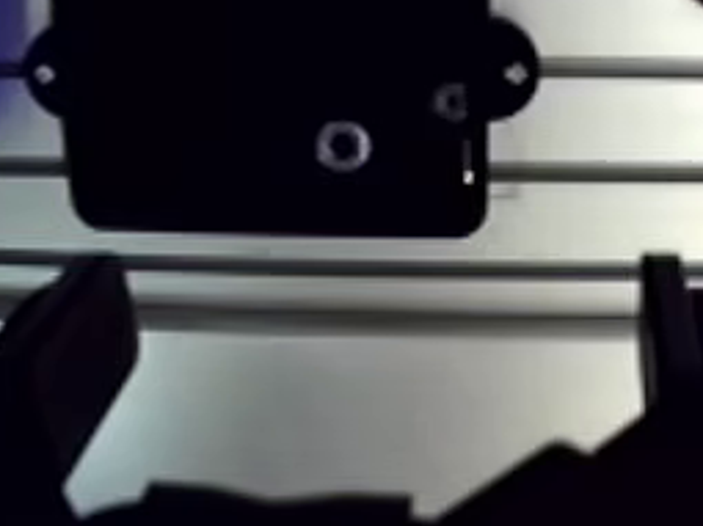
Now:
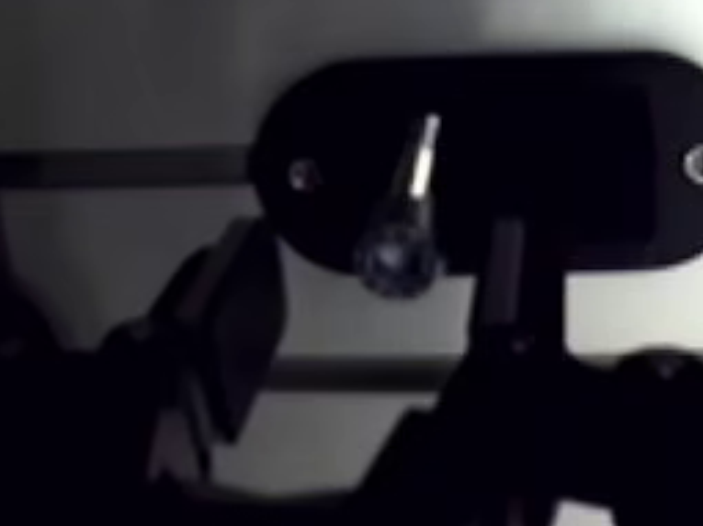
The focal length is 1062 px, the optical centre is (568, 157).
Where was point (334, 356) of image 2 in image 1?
[694, 61]
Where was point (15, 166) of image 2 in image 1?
out of view
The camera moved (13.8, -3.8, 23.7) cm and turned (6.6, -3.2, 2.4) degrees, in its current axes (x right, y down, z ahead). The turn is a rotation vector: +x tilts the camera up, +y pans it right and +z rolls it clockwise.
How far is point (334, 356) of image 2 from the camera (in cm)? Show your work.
Same point in image 1: (694, 61)
Lens distortion: small
Corrected for the turn = (694, 61) rotated by (-6.6, 3.2, -2.4) degrees = (752, 177)
Disparity in x = 752 − 334 = 418 px
Pixels from centre = 752 − 568 = 184 px
Depth = (focal length × move right − pixels from centre × move ahead) / disparity = (1062 × 13.8 − 184 × 23.7) / 418 = (14655.6 − 4360.8) / 418 = 10294.8 / 418 = 24.6 cm
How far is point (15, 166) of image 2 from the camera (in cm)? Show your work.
Same point in image 1: out of view, so can't triangulate
Estimated depth ≈ 23.3 cm
